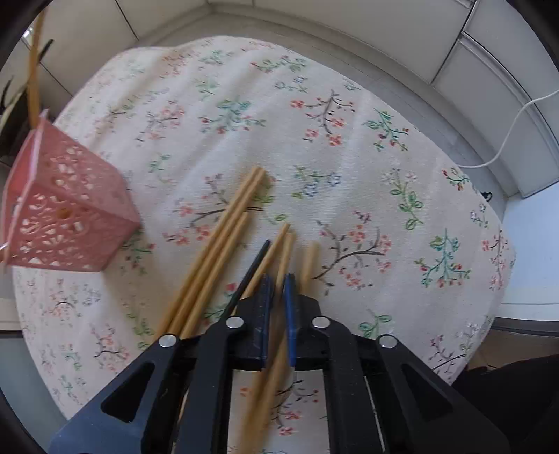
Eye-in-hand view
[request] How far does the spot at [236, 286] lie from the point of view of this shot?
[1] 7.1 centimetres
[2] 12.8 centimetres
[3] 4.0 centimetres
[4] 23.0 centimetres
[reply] [2]
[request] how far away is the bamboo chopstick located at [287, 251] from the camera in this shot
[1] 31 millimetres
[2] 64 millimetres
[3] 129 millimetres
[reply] [3]
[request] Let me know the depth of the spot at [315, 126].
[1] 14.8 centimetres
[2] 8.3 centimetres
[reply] [1]
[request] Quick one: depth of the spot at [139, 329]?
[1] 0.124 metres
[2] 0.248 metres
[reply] [1]
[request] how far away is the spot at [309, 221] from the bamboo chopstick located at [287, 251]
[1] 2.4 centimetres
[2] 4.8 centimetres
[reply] [1]
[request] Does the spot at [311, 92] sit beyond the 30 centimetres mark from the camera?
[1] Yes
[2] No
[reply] [2]
